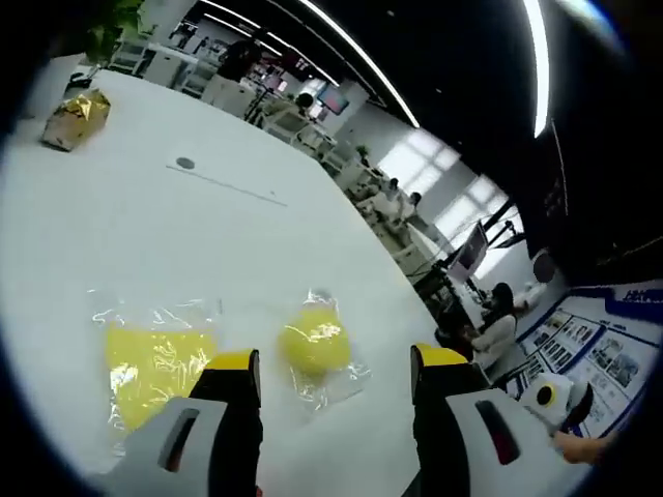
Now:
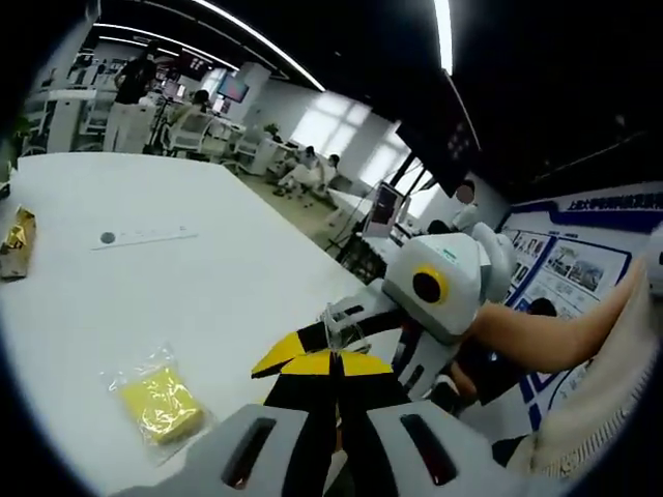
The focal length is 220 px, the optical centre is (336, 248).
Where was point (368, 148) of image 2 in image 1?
[449, 196]
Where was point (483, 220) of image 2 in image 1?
[540, 295]
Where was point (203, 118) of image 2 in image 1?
[299, 120]
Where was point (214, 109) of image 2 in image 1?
[311, 114]
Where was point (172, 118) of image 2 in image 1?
[268, 111]
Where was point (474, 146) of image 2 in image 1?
[563, 209]
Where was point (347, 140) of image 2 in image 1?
[431, 182]
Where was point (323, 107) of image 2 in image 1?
[414, 143]
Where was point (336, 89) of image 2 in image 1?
[430, 128]
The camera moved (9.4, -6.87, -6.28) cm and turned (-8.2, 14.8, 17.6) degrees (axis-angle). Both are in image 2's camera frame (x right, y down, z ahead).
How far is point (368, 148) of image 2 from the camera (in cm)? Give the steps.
Match in image 1: (449, 196)
Lens distortion: too large to triangulate
Depth ~ 456.2 cm
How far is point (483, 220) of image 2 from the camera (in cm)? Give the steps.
Match in image 1: (540, 295)
Lens distortion: too large to triangulate
Depth ~ 368.5 cm
